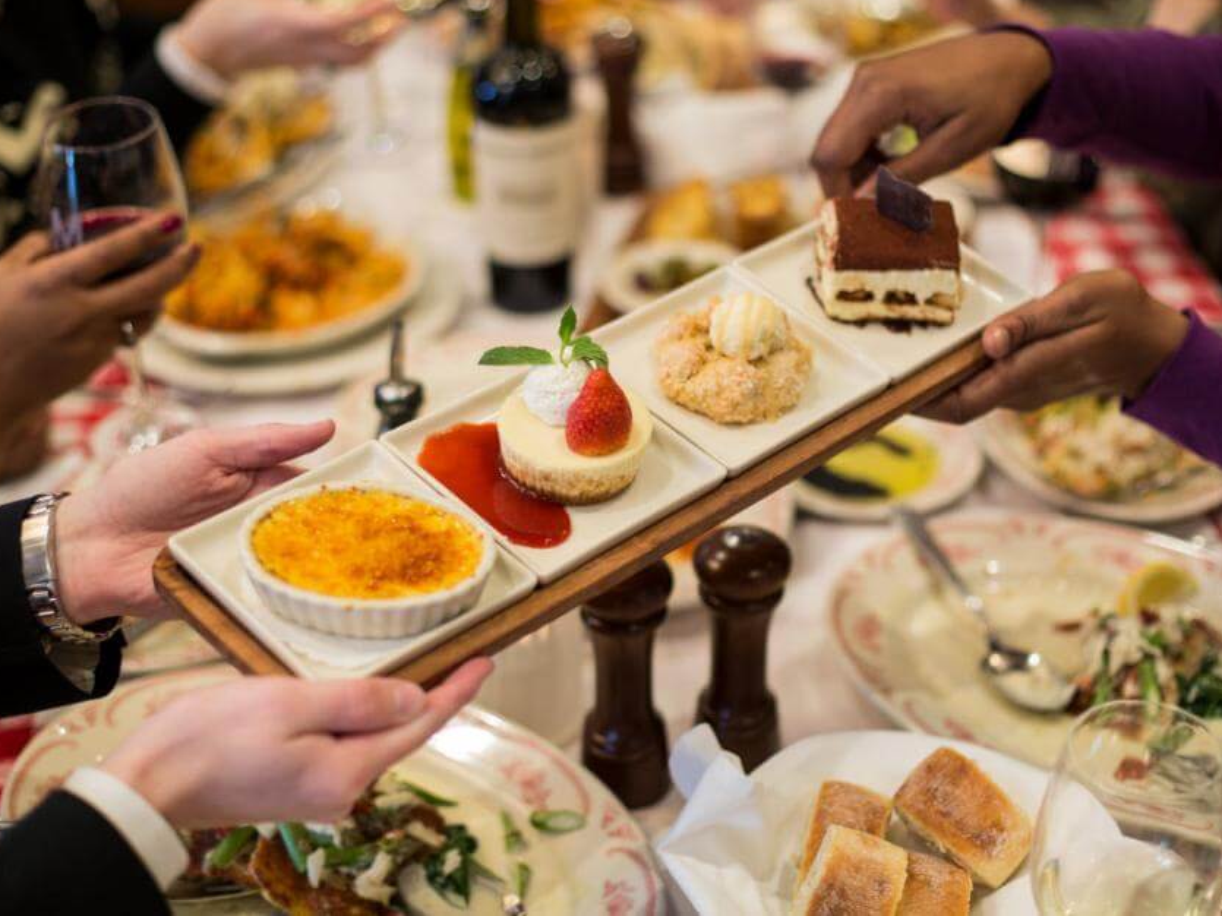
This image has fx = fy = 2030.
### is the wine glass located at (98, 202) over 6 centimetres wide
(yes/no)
Yes

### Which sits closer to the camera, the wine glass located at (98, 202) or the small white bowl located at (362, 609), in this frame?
The small white bowl is closer.

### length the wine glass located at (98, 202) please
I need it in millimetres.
I make the wine glass located at (98, 202) about 227 millimetres.

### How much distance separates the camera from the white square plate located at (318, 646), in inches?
Approximately 37.6 inches.

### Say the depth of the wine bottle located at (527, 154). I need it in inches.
Its depth is about 59.0 inches.

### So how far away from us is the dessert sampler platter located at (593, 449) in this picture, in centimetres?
It's roughly 103.0 centimetres from the lens.

